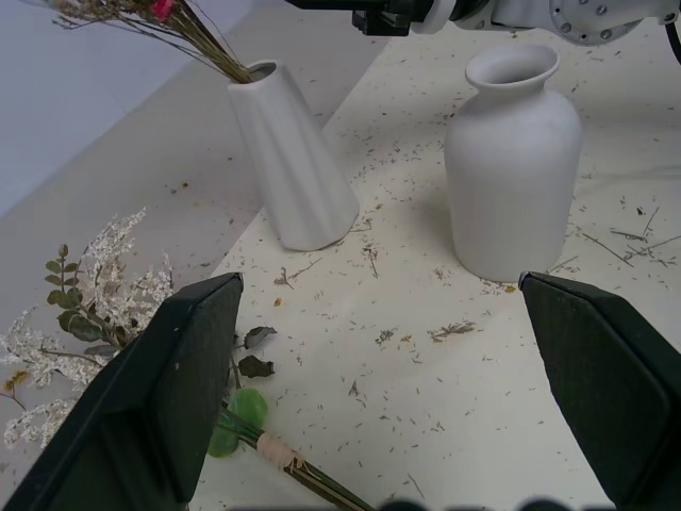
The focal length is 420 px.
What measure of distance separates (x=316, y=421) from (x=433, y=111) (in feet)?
1.117

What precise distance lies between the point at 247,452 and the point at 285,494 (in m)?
0.036

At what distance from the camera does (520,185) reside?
0.223 meters

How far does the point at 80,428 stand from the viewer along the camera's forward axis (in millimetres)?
57

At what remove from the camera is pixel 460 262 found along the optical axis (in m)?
0.305

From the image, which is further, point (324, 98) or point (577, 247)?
point (324, 98)

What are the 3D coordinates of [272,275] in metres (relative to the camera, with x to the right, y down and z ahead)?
(-0.058, 0.014, 0.349)

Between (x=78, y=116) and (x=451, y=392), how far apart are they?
0.643 metres

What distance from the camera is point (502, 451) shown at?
8.58 inches

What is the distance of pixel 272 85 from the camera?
26.5 cm

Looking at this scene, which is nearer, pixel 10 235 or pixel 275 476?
pixel 275 476

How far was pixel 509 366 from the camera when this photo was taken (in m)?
0.247

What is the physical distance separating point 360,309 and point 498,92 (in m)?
0.167

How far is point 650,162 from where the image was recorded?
1.058ft

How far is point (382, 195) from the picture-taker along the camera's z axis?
37.8 cm

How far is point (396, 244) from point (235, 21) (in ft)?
2.423

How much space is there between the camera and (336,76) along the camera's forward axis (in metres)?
0.562

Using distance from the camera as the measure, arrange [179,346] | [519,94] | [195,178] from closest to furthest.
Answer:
1. [179,346]
2. [519,94]
3. [195,178]

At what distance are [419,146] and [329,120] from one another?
5.17 inches

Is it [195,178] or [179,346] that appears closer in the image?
[179,346]

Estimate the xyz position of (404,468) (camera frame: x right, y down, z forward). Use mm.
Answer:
(33, 115, 225)

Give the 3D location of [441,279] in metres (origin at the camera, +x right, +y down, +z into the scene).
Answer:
(0.071, 0.016, 0.302)

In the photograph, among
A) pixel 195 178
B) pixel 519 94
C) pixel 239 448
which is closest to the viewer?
pixel 519 94
